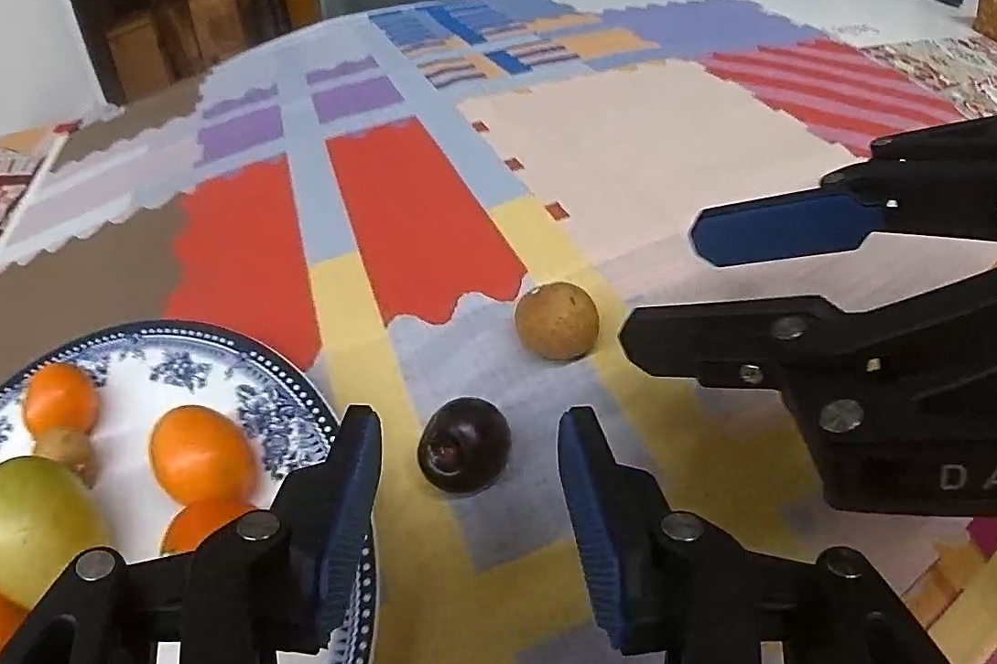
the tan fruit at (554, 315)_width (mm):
28
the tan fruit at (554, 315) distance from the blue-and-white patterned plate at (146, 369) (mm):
158
